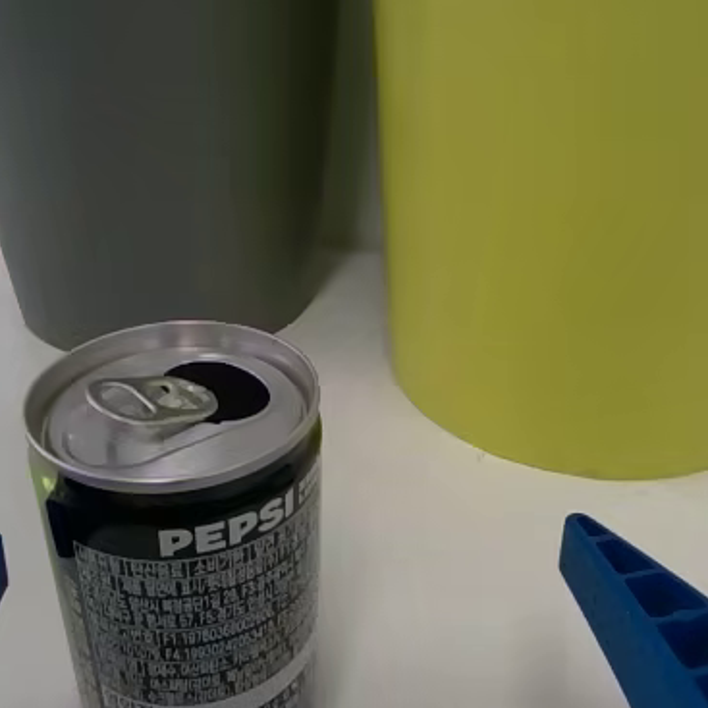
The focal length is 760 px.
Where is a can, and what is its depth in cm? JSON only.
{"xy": [180, 506], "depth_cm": 11.5}
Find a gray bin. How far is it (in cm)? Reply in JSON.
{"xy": [134, 18], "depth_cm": 27.1}
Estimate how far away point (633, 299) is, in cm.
23.6
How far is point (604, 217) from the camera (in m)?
0.225
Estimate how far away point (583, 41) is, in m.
0.202
